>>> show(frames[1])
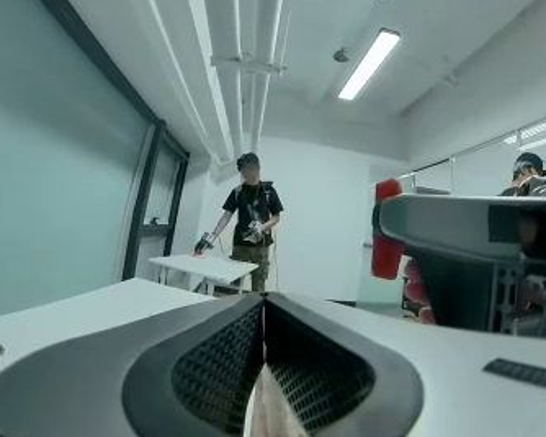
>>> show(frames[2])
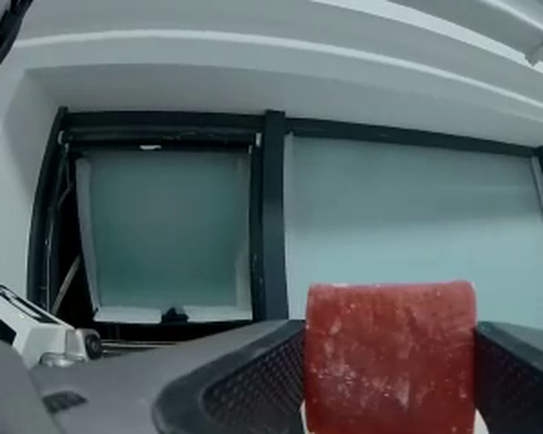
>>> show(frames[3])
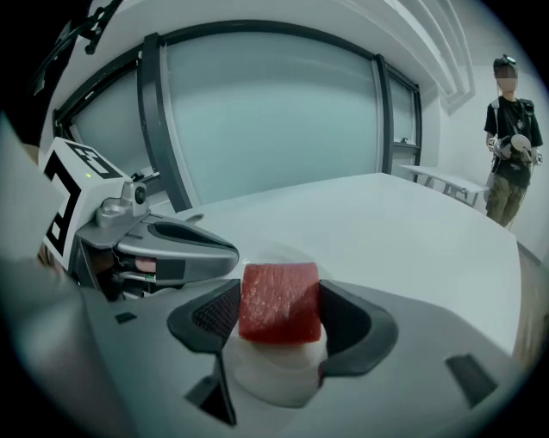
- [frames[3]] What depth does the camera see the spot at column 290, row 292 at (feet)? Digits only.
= 0.3
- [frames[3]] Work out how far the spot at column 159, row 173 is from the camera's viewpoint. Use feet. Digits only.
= 1.6
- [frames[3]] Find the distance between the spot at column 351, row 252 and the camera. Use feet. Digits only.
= 0.6
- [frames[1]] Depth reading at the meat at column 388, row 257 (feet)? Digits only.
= 0.4
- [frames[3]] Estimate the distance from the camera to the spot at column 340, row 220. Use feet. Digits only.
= 0.8
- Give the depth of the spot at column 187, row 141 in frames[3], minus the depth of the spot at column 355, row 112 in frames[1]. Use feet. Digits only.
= -11.2
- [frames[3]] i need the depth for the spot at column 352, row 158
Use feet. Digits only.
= 3.0
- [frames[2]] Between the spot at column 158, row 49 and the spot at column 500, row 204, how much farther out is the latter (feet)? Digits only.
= 0.9
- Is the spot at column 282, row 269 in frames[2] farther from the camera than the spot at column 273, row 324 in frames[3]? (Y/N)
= Y.
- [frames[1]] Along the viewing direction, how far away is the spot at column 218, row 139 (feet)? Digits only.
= 8.8
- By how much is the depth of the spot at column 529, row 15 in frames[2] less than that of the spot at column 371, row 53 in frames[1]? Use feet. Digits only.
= 4.5
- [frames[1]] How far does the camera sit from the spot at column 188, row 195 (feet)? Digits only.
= 8.8
